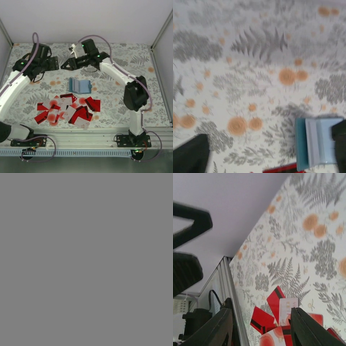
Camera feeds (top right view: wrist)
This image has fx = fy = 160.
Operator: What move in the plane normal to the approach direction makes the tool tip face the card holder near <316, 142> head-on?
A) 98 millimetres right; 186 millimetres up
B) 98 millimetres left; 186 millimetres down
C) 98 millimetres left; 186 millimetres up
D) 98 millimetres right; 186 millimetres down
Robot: D
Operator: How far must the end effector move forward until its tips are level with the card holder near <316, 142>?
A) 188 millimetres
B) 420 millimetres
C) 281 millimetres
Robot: A
